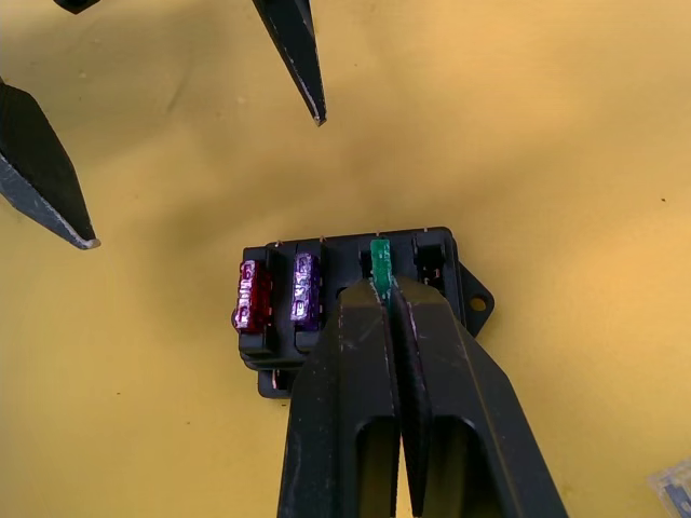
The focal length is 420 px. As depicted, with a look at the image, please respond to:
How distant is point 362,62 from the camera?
176 millimetres

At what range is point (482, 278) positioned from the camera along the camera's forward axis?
134 mm

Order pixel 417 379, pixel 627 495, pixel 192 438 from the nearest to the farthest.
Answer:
pixel 417 379 < pixel 627 495 < pixel 192 438

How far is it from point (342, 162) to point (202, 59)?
95 millimetres

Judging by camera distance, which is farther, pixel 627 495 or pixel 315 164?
pixel 315 164

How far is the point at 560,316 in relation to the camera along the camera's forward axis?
125 mm

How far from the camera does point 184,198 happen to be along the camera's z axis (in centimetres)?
17.3

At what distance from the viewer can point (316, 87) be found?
0.125 metres

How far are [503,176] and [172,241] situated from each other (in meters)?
0.125

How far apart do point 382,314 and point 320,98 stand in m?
0.078

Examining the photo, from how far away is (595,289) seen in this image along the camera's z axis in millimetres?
125

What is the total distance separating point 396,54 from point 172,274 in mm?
125

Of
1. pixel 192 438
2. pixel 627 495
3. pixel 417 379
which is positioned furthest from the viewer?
pixel 192 438

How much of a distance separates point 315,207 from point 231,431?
0.267ft

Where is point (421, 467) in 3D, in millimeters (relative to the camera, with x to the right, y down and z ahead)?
(11, 32, 64)

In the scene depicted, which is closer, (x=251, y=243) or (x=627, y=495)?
(x=627, y=495)

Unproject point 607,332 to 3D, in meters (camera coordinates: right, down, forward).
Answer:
(0.075, 0.022, 0.120)

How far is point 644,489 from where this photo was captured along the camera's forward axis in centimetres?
10.6

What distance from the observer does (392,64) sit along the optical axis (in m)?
0.172

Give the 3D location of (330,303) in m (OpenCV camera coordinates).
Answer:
(-0.005, 0.014, 0.126)

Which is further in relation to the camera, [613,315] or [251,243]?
[251,243]

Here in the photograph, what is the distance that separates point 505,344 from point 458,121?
8.2 cm

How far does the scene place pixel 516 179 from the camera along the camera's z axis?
0.467ft
